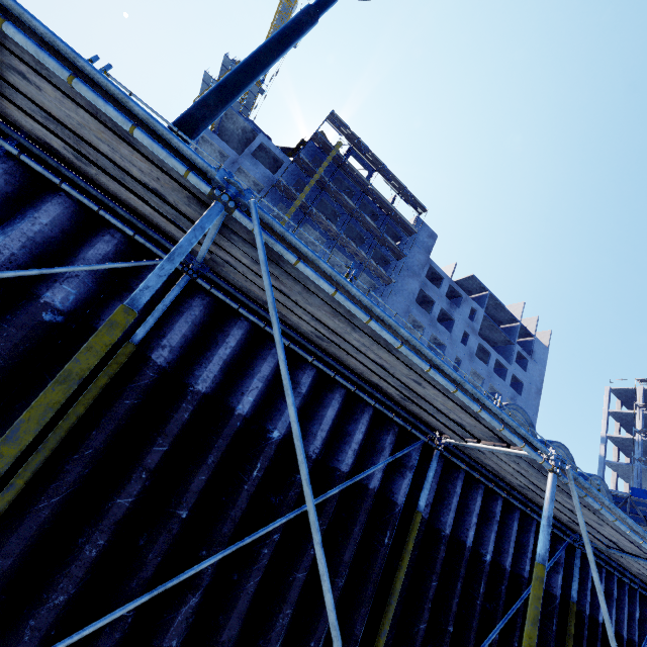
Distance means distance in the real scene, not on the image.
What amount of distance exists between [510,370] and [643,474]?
2290cm

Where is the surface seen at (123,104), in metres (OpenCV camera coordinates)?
(-1.16, -1.27, 1.87)

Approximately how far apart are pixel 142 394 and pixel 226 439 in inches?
36.7

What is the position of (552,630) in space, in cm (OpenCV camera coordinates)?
(377, 505, 532)

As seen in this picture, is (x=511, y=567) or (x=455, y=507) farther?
(x=511, y=567)

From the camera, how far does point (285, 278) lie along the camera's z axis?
9.30 ft

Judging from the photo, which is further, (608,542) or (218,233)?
(608,542)

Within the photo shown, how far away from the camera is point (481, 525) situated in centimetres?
508

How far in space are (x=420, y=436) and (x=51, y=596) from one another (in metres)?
4.00

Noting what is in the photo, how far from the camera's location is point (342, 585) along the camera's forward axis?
3736 millimetres

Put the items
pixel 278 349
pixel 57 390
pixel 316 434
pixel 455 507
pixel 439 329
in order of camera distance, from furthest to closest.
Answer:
1. pixel 439 329
2. pixel 455 507
3. pixel 316 434
4. pixel 278 349
5. pixel 57 390

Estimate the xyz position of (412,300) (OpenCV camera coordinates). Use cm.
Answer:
(1076, -274, 3891)

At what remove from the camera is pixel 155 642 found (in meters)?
2.81

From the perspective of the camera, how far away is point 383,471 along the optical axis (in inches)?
170

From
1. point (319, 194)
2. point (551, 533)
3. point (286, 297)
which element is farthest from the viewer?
point (319, 194)

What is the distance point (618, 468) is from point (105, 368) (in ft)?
216

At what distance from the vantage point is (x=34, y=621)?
2.45 m

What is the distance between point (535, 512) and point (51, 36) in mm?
8040

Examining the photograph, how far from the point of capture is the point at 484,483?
512 centimetres

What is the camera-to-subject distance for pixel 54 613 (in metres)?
2.50

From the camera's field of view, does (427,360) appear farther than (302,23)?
No

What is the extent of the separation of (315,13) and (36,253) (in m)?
6.61

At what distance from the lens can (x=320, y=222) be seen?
33.2 m
